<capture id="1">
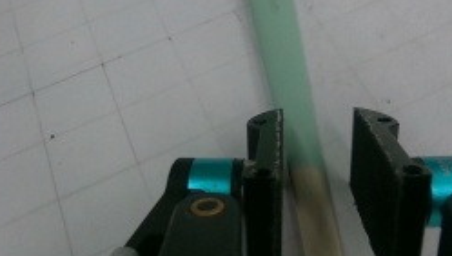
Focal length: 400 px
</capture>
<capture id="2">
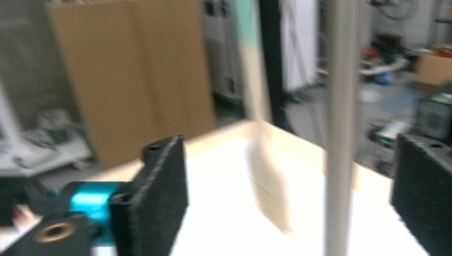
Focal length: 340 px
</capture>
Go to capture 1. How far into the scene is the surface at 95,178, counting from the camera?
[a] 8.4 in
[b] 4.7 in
b
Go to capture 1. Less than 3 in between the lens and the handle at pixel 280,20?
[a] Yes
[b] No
b
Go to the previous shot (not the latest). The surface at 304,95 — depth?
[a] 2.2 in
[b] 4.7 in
b
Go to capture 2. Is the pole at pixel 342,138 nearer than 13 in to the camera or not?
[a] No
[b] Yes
b
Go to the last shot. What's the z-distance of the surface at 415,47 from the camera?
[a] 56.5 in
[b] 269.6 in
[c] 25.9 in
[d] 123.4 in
d
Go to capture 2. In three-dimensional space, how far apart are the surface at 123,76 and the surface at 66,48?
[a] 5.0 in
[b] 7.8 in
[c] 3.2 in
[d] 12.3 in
d
